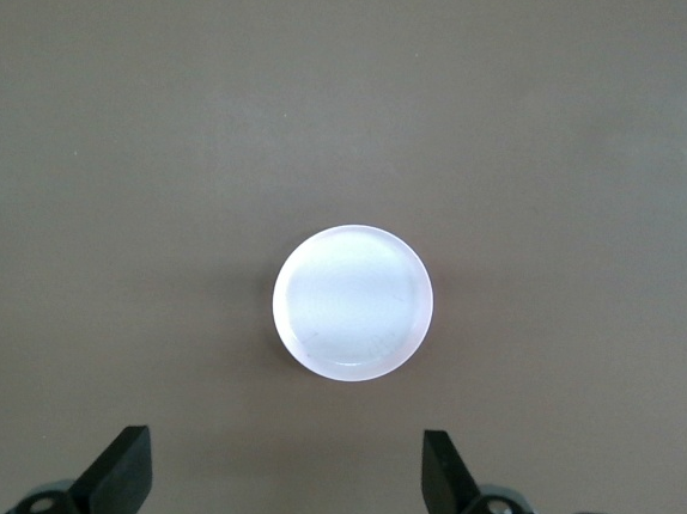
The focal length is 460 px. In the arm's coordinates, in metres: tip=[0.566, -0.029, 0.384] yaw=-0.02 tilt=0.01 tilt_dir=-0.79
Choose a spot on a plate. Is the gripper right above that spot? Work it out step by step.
Plate: at (354, 291)
Spot straight below the gripper: (305, 282)
Gap right in the picture ≈ 0.057 m
Gap up in the picture ≈ -0.011 m
Picture right, in the arm's axes = (cos(yaw), sin(yaw)) = (cos(-0.02), sin(-0.02)) = (1.000, -0.020)
Picture up, in the arm's axes = (-sin(yaw), cos(yaw)) = (0.020, 1.000)
Move = gap right × picture right + gap up × picture up = 0.057 × (1.000, -0.020) + (-0.011) × (0.020, 1.000) = (0.057, -0.012) m
New position = tip + move = (0.566, -0.029) + (0.057, -0.012) = (0.623, -0.041) m
Distance to move = √(0.057² + (-0.012)²) = 0.058 m
Lined up (within 0.02 m)? 0.058 ≥ 0.02, so no
